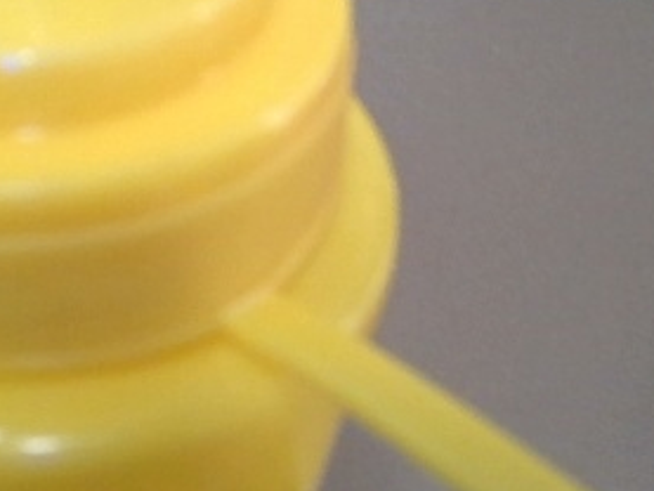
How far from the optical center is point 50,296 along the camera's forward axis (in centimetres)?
10.9

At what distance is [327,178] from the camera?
214mm

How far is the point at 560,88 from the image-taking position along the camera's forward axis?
260 mm

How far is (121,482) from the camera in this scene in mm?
105

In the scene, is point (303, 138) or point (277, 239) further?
point (303, 138)

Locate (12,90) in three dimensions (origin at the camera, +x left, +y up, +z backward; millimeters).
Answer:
(43, 21, -121)

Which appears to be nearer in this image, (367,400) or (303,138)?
(367,400)

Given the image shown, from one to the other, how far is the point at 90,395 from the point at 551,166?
0.183 meters

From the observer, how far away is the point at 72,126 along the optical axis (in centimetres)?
12.7

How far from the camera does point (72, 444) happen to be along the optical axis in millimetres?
102

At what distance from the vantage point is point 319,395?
12.9 centimetres

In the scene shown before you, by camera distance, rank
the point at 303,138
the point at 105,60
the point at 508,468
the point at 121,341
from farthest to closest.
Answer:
the point at 508,468
the point at 303,138
the point at 105,60
the point at 121,341

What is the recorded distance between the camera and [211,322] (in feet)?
0.383

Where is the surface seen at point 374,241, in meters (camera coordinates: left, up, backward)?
(-0.012, 0.001, -0.256)

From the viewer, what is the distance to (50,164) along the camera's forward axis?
119 mm

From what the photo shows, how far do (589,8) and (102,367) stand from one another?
0.198 meters

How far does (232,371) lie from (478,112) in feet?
0.527

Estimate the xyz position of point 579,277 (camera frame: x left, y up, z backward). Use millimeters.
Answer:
(-68, -9, -263)

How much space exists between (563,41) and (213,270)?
0.173 m

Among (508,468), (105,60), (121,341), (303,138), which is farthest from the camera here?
(508,468)

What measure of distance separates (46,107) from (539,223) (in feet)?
0.552

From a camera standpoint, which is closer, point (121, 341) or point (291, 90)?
point (121, 341)
